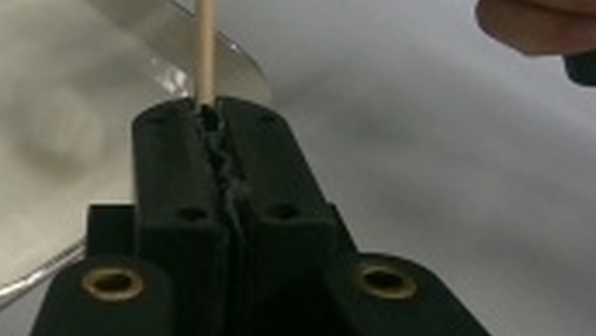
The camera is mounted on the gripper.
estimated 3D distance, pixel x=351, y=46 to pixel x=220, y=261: 257 millimetres
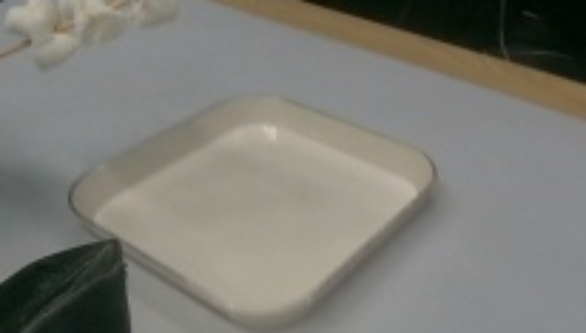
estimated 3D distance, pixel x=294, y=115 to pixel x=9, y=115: 188 millimetres
